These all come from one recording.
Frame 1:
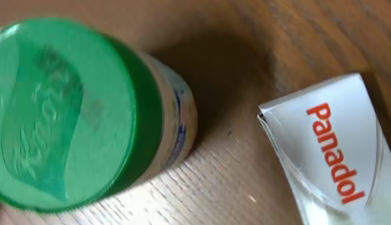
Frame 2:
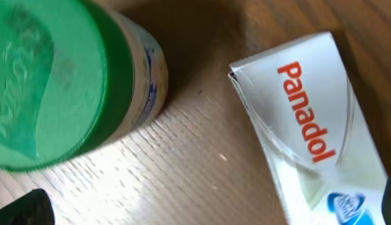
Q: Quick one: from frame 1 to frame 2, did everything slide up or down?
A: up
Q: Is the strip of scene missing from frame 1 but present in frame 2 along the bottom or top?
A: bottom
